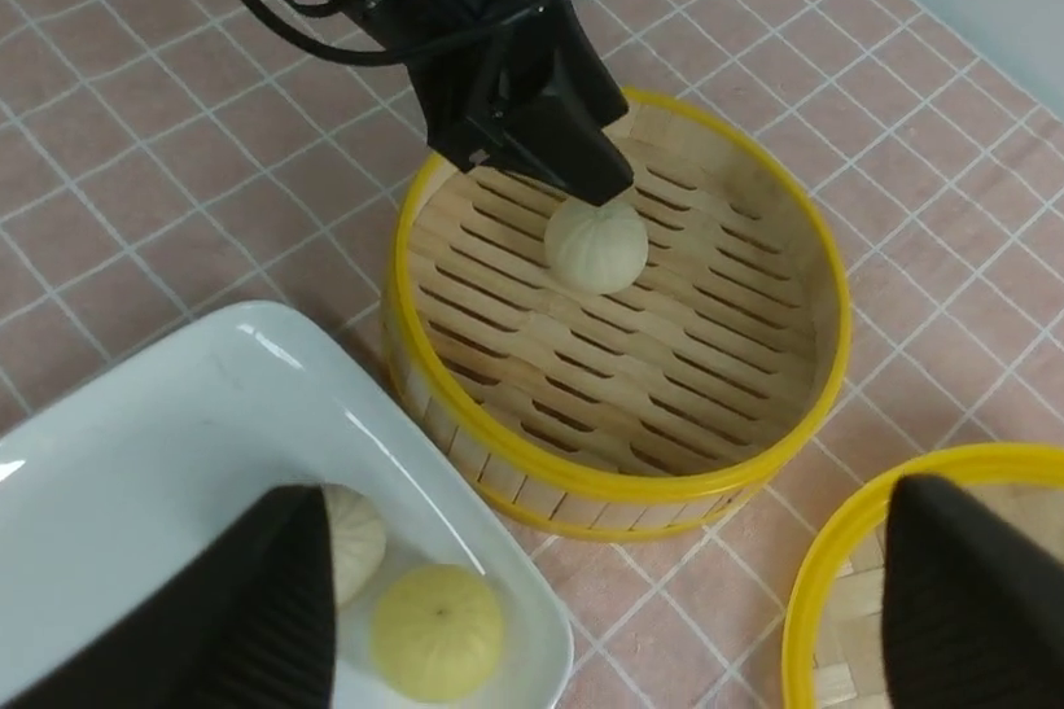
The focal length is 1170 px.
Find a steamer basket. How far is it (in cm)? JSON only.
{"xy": [620, 406], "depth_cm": 56.6}
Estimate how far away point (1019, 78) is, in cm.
76.4
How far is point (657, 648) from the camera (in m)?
0.534
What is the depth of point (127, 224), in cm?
60.0
